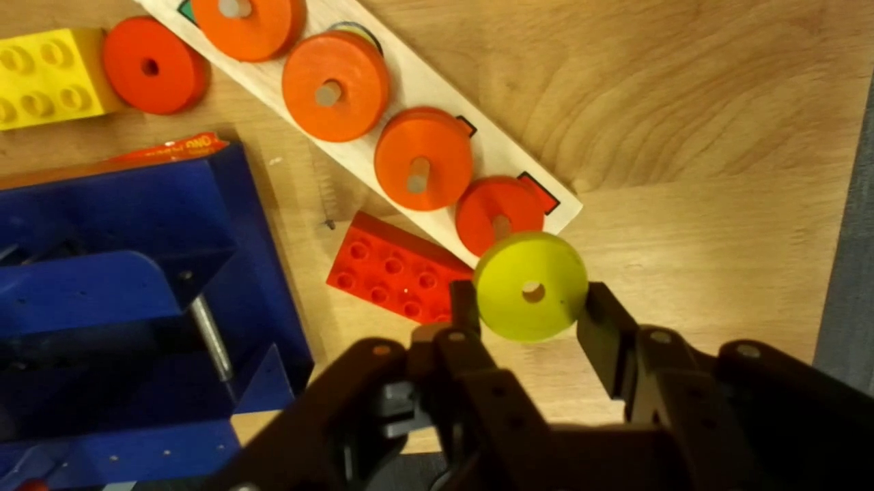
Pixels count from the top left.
Prompt: Seen from the camera, is the motion right or left when the hand shifts sideways from where the end round red block located at 487,211 is to where the loose red disc is?
A) right
B) left
Response: B

Prompt: If the loose red disc were pushed a little toward the right edge of the frame, would it get farther from the centre?
A) yes
B) no
Response: B

Prompt: If the image were rotated a full 360 degrees, which side would the blue rack located at 253,204 be on, right or left?
A) left
B) right
Response: A

Prompt: Which half, bottom or top, does the yellow toy brick located at 48,81 occupy after the frame is given a three-quarter turn clockwise?
A) bottom
B) top
Response: A

Prompt: To close the gap between the yellow toy brick located at 48,81 and the end round red block located at 487,211 by moving only the end round red block located at 487,211, which way should the arm slide it in the image, left or right?
A) right
B) left
Response: B

